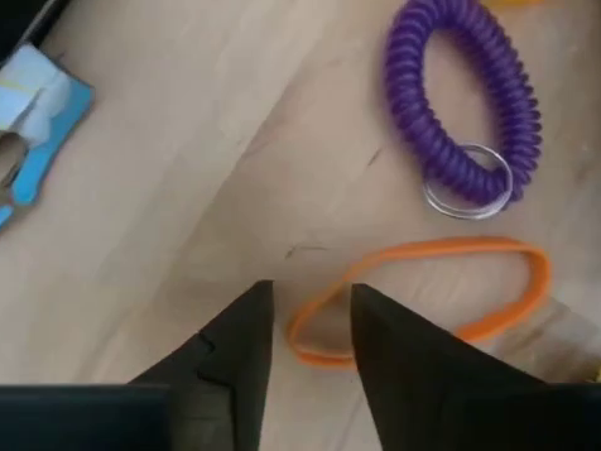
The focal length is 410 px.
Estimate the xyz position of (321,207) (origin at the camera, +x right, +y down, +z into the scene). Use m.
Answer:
(0.005, -0.005, 0.111)

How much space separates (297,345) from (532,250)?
0.241 feet

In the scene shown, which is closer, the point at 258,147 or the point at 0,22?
the point at 0,22

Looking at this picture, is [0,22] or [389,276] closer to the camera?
[0,22]

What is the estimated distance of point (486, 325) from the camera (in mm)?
121

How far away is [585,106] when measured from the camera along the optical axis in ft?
0.416

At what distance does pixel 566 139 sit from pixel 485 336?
0.063 m

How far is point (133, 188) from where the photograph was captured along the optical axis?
101 millimetres

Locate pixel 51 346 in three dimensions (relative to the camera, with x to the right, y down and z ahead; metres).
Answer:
(-0.062, 0.030, 0.097)

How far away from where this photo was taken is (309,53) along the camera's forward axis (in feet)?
0.359

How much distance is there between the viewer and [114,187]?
3.92 inches

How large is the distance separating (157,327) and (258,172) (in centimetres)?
4.8

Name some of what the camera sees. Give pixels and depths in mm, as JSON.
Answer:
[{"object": "purple coil", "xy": [465, 106], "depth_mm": 119}]

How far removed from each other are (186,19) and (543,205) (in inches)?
4.46

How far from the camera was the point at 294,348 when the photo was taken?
0.108 m

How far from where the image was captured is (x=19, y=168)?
0.091 m

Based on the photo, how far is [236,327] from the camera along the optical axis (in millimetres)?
77
